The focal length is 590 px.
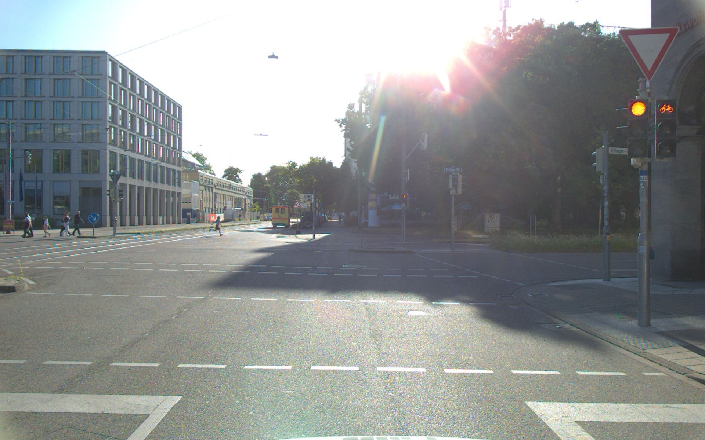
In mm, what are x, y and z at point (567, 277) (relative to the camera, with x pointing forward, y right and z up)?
(16025, 5659, -1581)

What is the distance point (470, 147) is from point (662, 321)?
3461 centimetres

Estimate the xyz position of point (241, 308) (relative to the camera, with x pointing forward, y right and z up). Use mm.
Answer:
(10100, -1986, -1493)

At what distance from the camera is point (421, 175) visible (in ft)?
146

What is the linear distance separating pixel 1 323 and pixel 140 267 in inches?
351

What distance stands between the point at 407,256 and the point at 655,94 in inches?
409

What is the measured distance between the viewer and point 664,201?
46.1 ft

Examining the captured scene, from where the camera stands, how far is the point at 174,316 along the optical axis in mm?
9131

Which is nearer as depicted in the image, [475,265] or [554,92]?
[475,265]

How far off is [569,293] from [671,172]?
411 cm

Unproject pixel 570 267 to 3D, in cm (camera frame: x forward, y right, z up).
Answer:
(1855, 665, -154)

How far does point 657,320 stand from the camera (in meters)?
8.97

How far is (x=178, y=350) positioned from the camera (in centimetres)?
689

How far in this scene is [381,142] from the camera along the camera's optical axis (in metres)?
50.4

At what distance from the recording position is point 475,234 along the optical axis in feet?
151

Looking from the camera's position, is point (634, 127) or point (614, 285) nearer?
point (634, 127)

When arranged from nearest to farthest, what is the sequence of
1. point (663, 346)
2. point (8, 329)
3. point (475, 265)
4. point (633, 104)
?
point (663, 346) < point (8, 329) < point (633, 104) < point (475, 265)

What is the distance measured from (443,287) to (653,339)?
624cm

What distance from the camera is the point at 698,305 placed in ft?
32.6

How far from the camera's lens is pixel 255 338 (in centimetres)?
775

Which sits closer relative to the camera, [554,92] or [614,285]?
[614,285]

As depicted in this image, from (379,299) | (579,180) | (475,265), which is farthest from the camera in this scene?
(579,180)

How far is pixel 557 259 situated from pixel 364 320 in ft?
45.4
